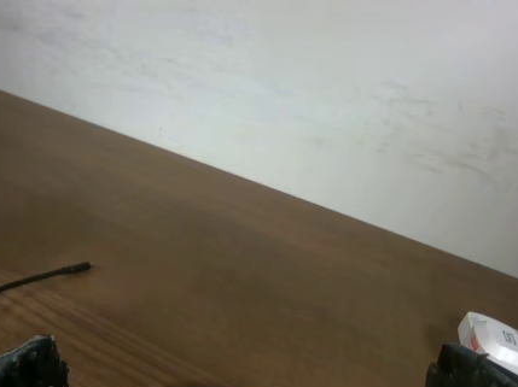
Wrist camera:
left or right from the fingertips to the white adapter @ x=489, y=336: right
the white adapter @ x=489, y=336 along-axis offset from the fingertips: 190 millimeters
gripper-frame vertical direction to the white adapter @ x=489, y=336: down
